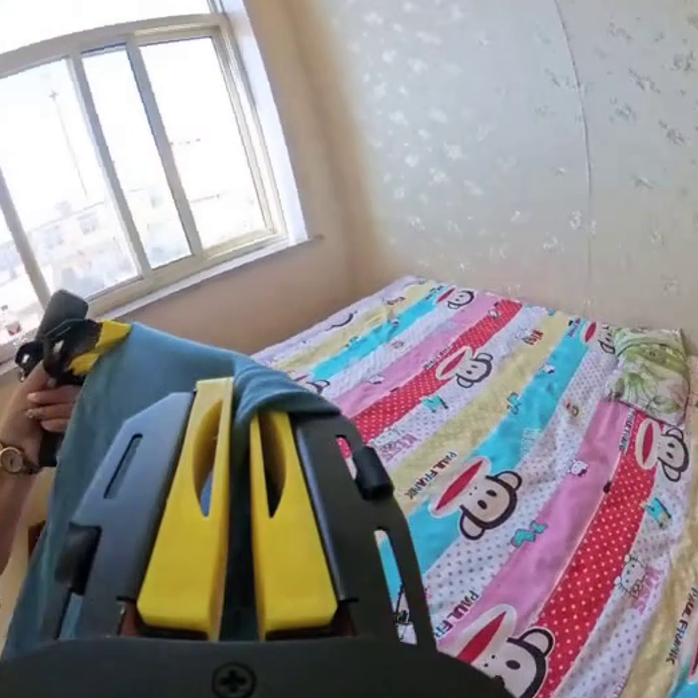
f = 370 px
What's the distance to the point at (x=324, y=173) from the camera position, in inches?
80.2 inches
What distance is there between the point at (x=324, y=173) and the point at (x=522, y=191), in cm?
109.9 centimetres
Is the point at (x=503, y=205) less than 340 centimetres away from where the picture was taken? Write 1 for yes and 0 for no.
1
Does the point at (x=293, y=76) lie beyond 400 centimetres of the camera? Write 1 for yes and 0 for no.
0
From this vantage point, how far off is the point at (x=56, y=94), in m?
1.167 metres
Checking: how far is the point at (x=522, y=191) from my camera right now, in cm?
139.2 centimetres
